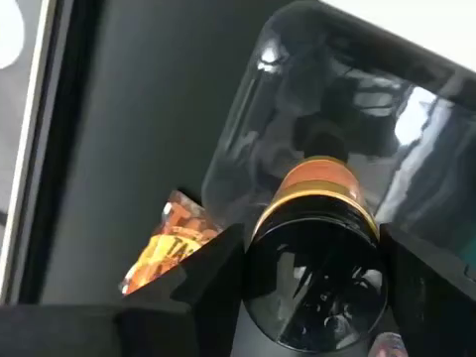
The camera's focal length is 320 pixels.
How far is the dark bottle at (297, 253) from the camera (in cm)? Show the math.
Actual size ≈ 3.7 cm
Edge pixels: (247, 253), (379, 253)
Size in the image = 379 - 247 = 132 px
Depth = focal length × actual size / size in the image = 320 × 3.7 / 132 = 9.0 cm
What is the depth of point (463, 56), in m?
0.23
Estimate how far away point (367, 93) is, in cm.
24.2
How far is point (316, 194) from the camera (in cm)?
10.3
